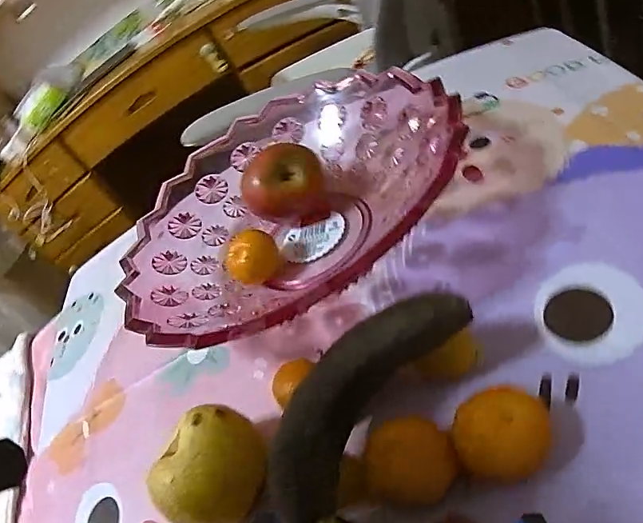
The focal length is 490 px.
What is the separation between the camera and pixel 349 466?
0.221 meters

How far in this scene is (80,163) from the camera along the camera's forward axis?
1261mm

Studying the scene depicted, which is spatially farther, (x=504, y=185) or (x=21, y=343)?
(x=21, y=343)

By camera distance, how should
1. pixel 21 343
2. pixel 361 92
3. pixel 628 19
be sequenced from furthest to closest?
pixel 21 343, pixel 628 19, pixel 361 92

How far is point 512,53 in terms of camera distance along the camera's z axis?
0.464m

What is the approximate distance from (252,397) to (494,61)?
40.3cm

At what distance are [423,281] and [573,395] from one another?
0.398 feet

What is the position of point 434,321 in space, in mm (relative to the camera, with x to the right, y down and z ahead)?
(51, 27, 218)

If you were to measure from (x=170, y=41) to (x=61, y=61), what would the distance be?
73.8cm

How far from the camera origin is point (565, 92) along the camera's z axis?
1.250 ft

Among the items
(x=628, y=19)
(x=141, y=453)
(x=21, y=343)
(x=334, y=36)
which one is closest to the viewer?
(x=141, y=453)

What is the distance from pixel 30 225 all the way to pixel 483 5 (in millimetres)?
1325

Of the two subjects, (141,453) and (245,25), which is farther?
(245,25)

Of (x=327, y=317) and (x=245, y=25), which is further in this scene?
(x=245, y=25)

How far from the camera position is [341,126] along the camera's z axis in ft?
1.358

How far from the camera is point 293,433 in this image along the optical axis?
209 millimetres

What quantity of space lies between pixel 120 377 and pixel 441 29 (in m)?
0.674

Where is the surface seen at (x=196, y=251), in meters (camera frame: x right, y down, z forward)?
(-0.103, -0.012, 0.401)

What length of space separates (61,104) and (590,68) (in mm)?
1411

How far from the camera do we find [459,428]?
7.77 inches

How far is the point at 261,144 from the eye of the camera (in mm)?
442

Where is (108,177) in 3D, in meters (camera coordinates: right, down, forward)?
(-0.636, -0.283, 1.365)

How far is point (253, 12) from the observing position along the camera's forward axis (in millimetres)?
1103
